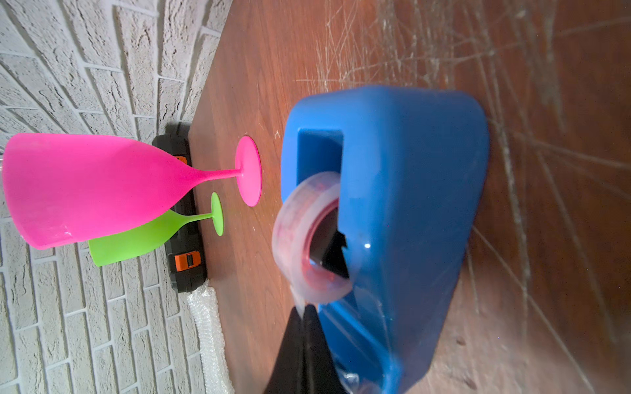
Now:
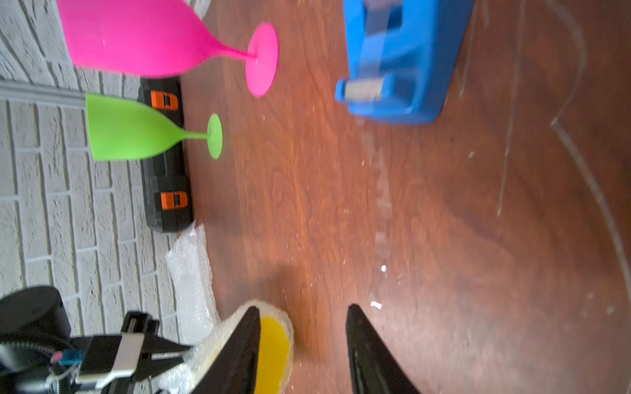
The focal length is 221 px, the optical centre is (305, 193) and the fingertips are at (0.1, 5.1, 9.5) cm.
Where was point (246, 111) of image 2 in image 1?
[240, 215]
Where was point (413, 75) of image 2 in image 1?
[381, 382]
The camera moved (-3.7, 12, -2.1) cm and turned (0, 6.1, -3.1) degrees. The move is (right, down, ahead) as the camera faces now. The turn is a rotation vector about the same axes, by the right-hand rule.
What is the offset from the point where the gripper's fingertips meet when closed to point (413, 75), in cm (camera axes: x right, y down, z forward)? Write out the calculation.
Match in image 1: (381, 382)
Lens distortion: small
Without the rotation = (381, 382) rotated by (0, -6.1, 3.1) degrees = (346, 380)
Shift in y = 380 − 75 = 305 px
Pixels from centre = 380 − 193 = 187 px
Depth = (focal length × move down − pixels from centre × move ahead) / shift = (221 × 12 − 187 × (-2.1)) / 305 = (2652 − (-392.7)) / 305 = 3044.7 / 305 = 10.0 cm
Right of the camera ≈ 4.9 cm
Down from the camera ≈ -5.0 cm
From the fingertips = (right, down, depth) − fingertips = (4.9, -5.0, 10.0) − (0.1, 5.1, 9.5) = (4.8, -10.1, 0.5) cm
If I closed now, would that point be between the fingertips? no
